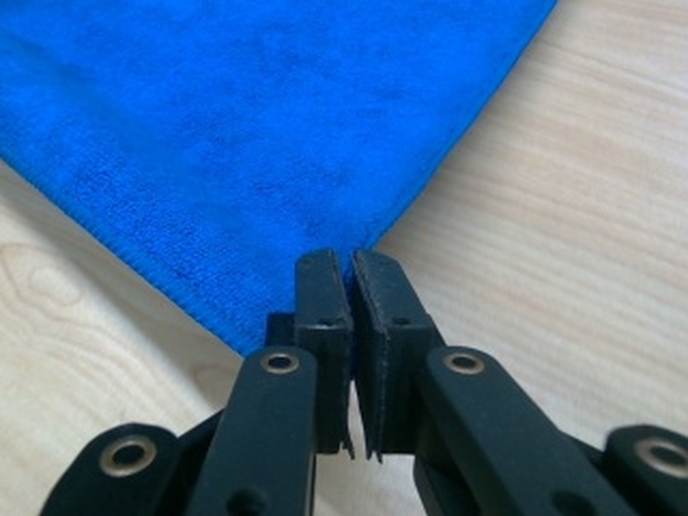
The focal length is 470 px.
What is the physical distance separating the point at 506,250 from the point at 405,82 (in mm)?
88

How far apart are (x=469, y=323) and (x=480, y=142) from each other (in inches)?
3.30

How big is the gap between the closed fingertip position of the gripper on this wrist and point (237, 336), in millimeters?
29

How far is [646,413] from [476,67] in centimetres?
15.4

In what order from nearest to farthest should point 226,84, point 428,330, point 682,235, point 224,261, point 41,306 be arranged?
1. point 428,330
2. point 224,261
3. point 41,306
4. point 682,235
5. point 226,84

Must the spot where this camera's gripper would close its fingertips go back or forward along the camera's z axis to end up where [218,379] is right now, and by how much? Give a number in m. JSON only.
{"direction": "forward", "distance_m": 0.035}

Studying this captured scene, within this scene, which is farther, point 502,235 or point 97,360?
point 502,235

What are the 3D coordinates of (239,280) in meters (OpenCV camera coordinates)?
(-0.029, 0.006, 0.130)

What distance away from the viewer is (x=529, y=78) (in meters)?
0.224

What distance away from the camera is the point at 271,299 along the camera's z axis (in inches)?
4.93

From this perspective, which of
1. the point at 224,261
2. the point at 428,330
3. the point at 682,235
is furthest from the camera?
the point at 682,235

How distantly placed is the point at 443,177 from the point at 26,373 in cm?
16.8

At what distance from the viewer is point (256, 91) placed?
0.676ft

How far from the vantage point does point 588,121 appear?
0.209 metres

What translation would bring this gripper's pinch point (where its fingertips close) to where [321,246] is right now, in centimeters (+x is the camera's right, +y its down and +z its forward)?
(-0.7, -1.0, 4.9)

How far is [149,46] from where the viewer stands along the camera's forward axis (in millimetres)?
225

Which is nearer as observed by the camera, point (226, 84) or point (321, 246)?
point (321, 246)

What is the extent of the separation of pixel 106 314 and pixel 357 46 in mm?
164

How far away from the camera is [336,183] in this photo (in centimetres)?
17.8

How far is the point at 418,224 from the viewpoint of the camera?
0.180 m

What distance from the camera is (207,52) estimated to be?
22.3 cm

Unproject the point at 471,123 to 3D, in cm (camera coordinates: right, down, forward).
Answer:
(5.1, -5.4, 19.3)

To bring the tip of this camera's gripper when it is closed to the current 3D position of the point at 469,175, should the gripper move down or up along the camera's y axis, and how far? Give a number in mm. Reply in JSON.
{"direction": "up", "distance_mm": 40}

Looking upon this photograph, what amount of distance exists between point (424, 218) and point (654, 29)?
16.8 centimetres

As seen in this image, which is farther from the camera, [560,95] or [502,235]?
[560,95]

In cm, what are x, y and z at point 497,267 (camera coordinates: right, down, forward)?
(5.4, 0.3, 17.1)

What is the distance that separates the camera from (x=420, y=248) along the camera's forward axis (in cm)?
17.5
